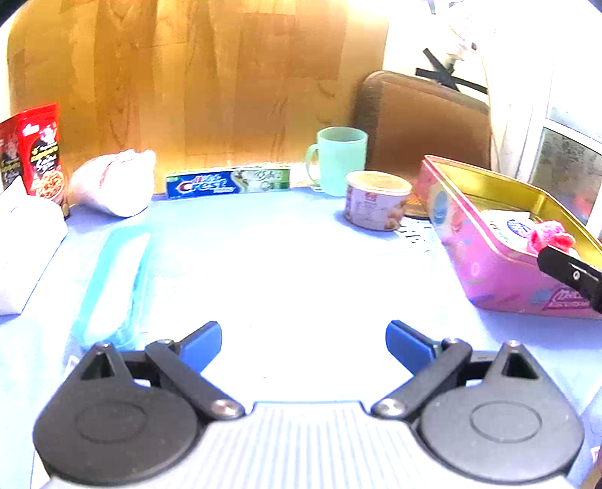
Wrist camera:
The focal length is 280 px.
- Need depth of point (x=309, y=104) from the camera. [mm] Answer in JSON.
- {"estimate_mm": 447}
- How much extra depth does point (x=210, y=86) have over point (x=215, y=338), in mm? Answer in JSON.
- {"estimate_mm": 261}
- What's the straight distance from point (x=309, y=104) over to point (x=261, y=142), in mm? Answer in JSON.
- {"estimate_mm": 110}
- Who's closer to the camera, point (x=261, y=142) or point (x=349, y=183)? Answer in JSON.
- {"estimate": "point (x=349, y=183)"}
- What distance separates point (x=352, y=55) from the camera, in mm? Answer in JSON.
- {"estimate_mm": 402}
